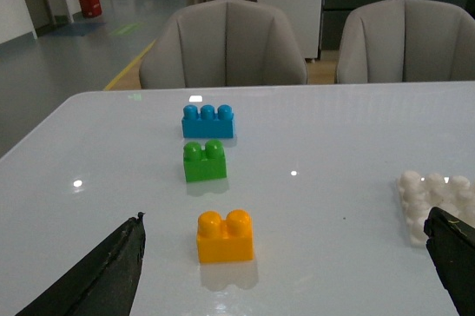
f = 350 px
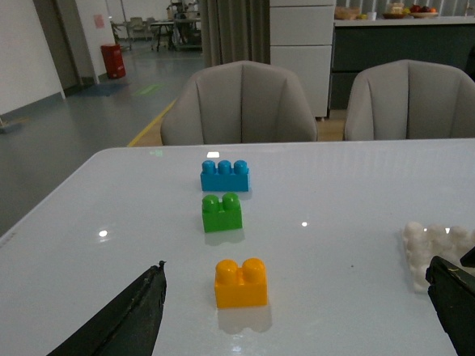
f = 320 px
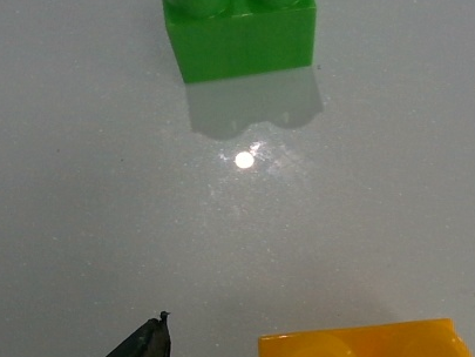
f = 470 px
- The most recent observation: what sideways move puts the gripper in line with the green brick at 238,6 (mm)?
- 36 mm to the left.
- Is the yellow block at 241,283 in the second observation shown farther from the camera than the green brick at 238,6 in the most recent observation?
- Yes.
